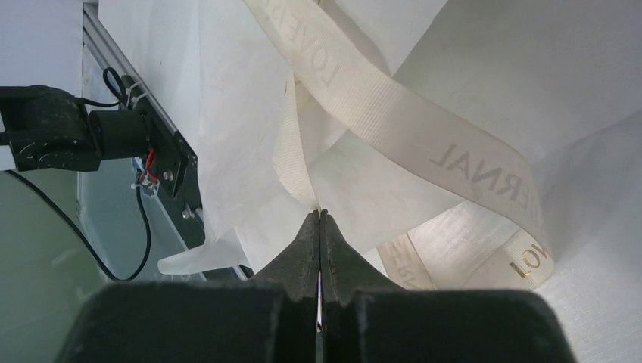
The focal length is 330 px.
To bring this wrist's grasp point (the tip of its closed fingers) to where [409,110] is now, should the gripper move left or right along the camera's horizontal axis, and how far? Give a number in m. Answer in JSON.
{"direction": "right", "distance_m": 0.033}

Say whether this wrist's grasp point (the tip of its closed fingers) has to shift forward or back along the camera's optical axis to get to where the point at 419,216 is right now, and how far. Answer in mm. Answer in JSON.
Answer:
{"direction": "forward", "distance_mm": 54}

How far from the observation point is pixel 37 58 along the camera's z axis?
1.846 ft

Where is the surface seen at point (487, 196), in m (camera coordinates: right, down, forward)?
(0.063, 0.006, 0.125)

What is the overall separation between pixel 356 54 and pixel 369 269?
77 mm

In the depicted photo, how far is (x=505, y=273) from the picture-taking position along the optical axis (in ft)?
0.573

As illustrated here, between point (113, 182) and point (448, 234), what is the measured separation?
0.629 metres

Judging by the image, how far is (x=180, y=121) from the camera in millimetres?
396

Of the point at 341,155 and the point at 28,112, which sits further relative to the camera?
the point at 28,112

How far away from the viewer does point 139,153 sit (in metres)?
0.431

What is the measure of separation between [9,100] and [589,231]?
486mm

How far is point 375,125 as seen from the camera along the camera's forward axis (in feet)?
0.399

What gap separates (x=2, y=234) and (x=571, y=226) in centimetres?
120.1

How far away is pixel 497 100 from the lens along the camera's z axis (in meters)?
0.164

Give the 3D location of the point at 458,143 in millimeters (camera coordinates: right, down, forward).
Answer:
(50, -14, 120)

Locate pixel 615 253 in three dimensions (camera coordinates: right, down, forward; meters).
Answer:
(0.129, 0.032, 0.142)

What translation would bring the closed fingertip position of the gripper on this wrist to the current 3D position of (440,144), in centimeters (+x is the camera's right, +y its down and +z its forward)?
(4.4, -3.1, -3.0)

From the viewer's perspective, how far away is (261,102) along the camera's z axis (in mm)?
286

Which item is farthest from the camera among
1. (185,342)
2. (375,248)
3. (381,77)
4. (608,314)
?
(375,248)

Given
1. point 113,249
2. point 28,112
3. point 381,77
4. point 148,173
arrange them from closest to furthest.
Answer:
point 381,77, point 28,112, point 148,173, point 113,249

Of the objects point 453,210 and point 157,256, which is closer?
point 453,210

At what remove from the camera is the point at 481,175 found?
123mm

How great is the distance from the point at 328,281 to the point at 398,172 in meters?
0.141

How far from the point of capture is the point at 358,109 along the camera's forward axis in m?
0.122

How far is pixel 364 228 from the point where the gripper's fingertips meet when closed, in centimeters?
8.9

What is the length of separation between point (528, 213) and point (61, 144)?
1.389ft

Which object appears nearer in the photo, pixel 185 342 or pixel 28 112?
pixel 185 342
